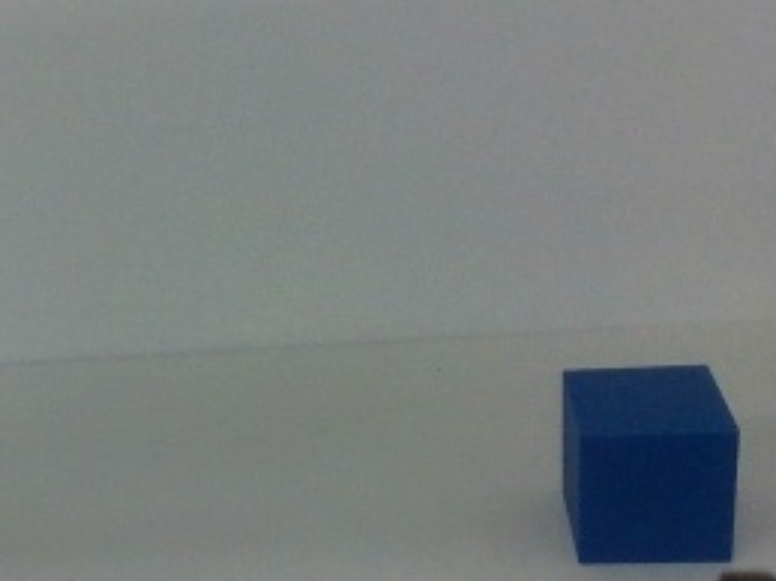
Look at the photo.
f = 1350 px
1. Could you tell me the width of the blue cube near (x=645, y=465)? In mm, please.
53 millimetres
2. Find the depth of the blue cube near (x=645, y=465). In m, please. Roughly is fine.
0.45 metres
